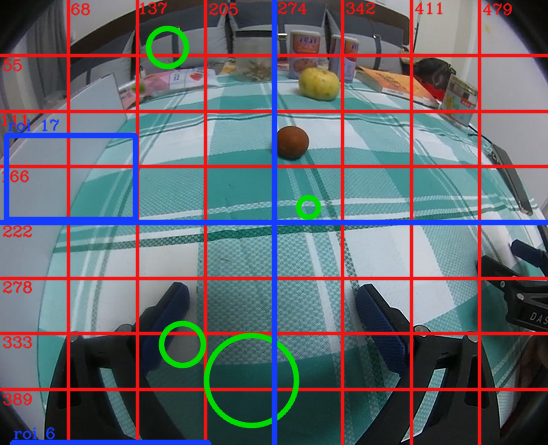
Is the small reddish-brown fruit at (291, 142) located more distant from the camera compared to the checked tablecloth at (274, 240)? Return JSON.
{"value": true}
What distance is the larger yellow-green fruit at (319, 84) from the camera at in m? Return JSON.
{"value_m": 0.267}
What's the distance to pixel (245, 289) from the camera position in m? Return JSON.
{"value_m": 0.115}
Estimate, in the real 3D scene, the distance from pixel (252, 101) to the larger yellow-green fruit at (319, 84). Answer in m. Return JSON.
{"value_m": 0.107}
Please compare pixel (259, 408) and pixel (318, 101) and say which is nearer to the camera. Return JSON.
{"value": "pixel (259, 408)"}
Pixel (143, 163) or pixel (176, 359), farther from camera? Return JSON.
{"value": "pixel (143, 163)"}
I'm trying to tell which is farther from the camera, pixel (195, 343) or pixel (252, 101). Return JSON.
{"value": "pixel (252, 101)"}
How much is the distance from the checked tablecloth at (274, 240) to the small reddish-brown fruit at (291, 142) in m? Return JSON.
{"value_m": 0.092}
